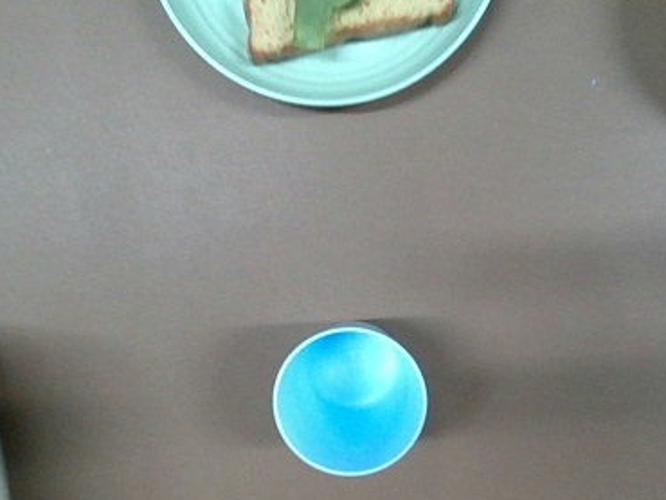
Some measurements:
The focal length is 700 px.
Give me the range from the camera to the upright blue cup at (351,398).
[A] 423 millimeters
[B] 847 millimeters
A

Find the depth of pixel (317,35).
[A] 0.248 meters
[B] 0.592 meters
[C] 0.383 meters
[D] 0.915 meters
C

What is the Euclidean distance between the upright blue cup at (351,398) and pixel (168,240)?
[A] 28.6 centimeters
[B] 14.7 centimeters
B

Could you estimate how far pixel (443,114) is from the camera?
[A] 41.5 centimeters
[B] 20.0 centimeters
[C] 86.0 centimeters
A

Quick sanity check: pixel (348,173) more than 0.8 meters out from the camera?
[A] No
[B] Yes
A

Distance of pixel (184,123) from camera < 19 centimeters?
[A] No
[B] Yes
A

